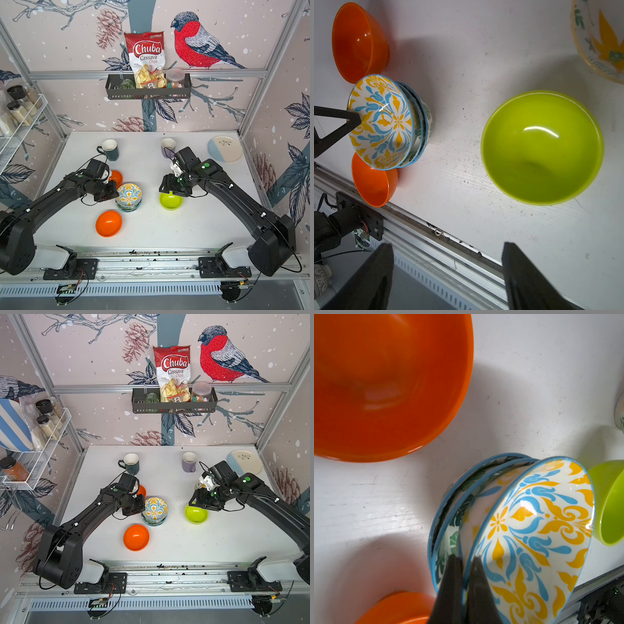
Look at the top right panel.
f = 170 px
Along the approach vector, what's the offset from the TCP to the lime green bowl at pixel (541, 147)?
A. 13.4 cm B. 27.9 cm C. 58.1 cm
A. 13.4 cm
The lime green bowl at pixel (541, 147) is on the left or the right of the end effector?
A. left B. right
B. right
